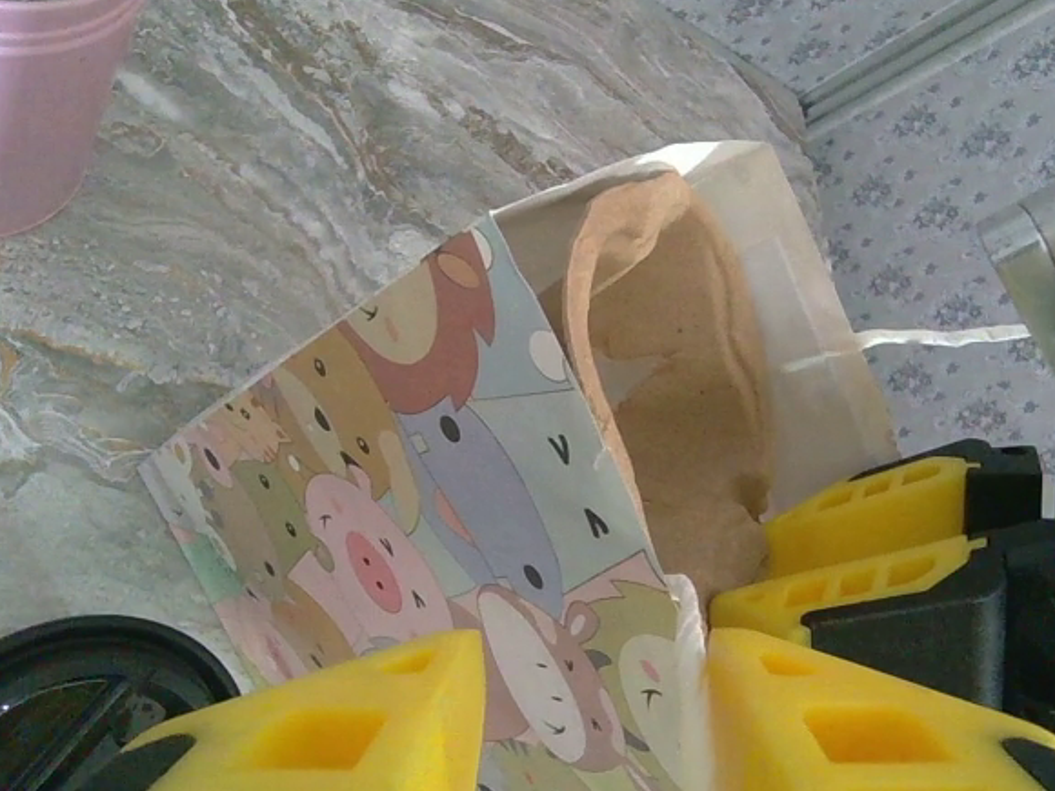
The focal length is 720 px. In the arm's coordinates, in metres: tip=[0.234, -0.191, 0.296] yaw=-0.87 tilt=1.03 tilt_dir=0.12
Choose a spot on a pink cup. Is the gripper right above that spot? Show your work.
Pink cup: pixel (60, 51)
Spot straight below the gripper: (207, 662)
Gap right in the picture ≈ -0.076 m
Gap up in the picture ≈ 0.165 m
Picture right, in the arm's axes = (cos(yaw), sin(yaw)) = (cos(-0.87), sin(-0.87)) = (0.645, -0.764)
Picture up, in the arm's axes = (-sin(yaw), cos(yaw)) = (0.764, 0.645)
Move = gap right × picture right + gap up × picture up = -0.076 × (0.645, -0.764) + 0.165 × (0.764, 0.645) = (0.077, 0.164) m
Goal = tip + move = (0.234, -0.191) + (0.077, 0.164) = (0.311, -0.027) m
Length of the move = √(0.077² + 0.164²) = 0.181 m
Lined up (within 0.02 m)? 0.181 ≥ 0.02, so no
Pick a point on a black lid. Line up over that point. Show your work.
Black lid: pixel (80, 680)
Spot straight below the gripper: (207, 662)
Gap right in the picture ≈ -0.033 m
Gap up in the picture ≈ -0.005 m
Picture right, in the arm's axes = (cos(yaw), sin(yaw)) = (cos(-0.87), sin(-0.87)) = (0.645, -0.764)
Picture up, in the arm's axes = (-sin(yaw), cos(yaw)) = (0.764, 0.645)
Move = gap right × picture right + gap up × picture up = -0.033 × (0.645, -0.764) + (-0.005) × (0.764, 0.645) = (-0.025, 0.022) m
Goal = tip + move = (0.234, -0.191) + (-0.025, 0.022) = (0.209, -0.169) m
Length of the move = √((-0.025)² + 0.022²) = 0.033 m
Lined up before moving (within 0.02 m)? 0.033 ≥ 0.02, so no
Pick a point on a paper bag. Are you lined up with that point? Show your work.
Paper bag: pixel (417, 479)
Spot straight below the gripper: (207, 662)
Gap right in the picture ≈ 0.013 m
Gap up in the picture ≈ 0.042 m
Picture right, in the arm's axes = (cos(yaw), sin(yaw)) = (cos(-0.87), sin(-0.87)) = (0.645, -0.764)
Picture up, in the arm's axes = (-sin(yaw), cos(yaw)) = (0.764, 0.645)
Move = gap right × picture right + gap up × picture up = 0.013 × (0.645, -0.764) + 0.042 × (0.764, 0.645) = (0.040, 0.017) m
Goal = tip + move = (0.234, -0.191) + (0.040, 0.017) = (0.274, -0.174) m
Length of the move = √(0.040² + 0.017²) = 0.043 m
Lined up (within 0.02 m)? 0.043 ≥ 0.02, so no
